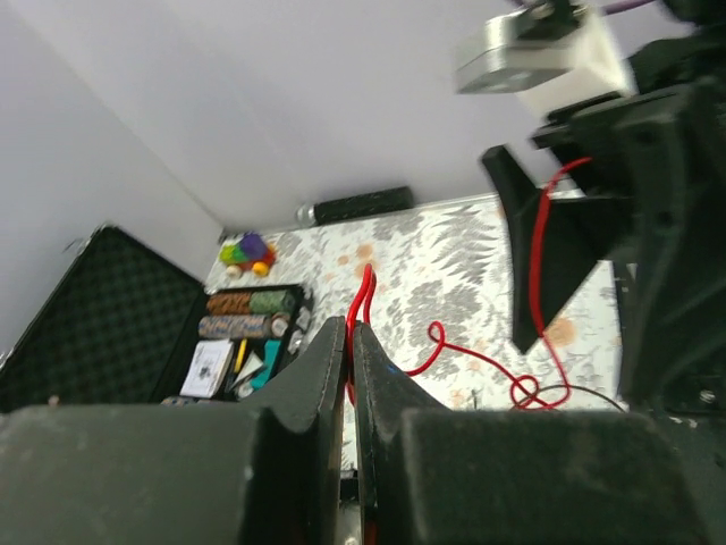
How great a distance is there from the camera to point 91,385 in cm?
63.0

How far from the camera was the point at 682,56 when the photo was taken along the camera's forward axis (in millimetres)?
199

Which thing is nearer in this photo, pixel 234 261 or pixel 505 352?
pixel 505 352

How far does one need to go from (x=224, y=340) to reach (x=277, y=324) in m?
0.107

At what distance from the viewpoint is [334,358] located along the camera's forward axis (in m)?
0.109

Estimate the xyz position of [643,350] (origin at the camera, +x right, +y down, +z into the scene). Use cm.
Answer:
(12.0, 3.1, 18.3)

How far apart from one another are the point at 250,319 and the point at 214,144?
31.5 cm

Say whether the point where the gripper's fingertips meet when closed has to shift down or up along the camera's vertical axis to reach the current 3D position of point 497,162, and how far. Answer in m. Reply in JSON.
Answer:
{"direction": "up", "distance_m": 0.082}

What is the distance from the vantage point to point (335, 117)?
0.680 metres

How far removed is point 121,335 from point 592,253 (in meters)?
0.655

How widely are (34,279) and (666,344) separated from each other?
2.423ft

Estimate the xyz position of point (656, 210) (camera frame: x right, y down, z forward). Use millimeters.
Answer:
(119, -26, 173)

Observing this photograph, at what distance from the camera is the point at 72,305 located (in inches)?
24.65

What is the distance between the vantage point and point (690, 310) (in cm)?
18.2

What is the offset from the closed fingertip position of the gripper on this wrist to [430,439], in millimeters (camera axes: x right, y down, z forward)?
(8, -4, -110)

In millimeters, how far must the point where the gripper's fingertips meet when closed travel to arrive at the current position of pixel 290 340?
519

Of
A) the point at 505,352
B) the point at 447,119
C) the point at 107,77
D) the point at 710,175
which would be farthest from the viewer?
the point at 107,77

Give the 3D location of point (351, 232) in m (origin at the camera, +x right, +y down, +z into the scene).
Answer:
(-0.005, -0.078, 0.785)

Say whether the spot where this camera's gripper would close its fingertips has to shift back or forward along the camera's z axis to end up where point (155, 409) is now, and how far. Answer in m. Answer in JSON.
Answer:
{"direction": "back", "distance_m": 0.115}

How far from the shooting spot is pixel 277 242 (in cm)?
86.0

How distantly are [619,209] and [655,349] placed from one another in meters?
0.080

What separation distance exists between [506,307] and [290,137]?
431 mm

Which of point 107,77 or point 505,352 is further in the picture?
point 107,77

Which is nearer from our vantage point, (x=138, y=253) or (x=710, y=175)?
(x=710, y=175)

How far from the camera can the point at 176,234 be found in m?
0.863

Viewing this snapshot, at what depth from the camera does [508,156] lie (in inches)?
9.87

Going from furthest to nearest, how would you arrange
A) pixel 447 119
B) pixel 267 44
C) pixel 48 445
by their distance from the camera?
pixel 447 119 → pixel 267 44 → pixel 48 445
